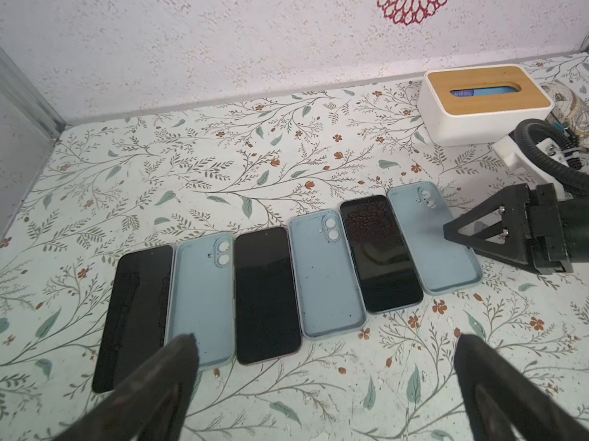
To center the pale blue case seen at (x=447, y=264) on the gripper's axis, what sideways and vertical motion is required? right 14.6 centimetres / down 14.5 centimetres
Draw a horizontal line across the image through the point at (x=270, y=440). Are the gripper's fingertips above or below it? above
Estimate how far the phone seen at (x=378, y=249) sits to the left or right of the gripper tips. right 6.1 centimetres
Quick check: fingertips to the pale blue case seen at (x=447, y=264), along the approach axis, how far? roughly 20.8 centimetres
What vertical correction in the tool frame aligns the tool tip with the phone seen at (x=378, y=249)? down 13.5 centimetres
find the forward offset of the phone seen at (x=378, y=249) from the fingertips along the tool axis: roughly 22.3 centimetres
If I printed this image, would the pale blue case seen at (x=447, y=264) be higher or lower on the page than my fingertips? higher
